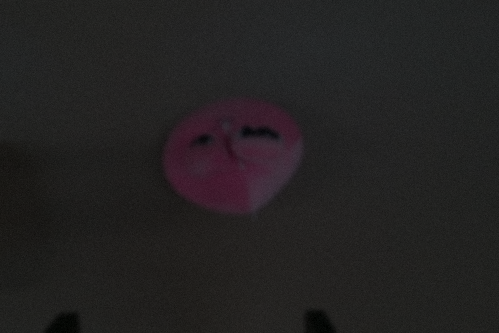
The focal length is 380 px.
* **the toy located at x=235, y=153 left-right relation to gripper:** right
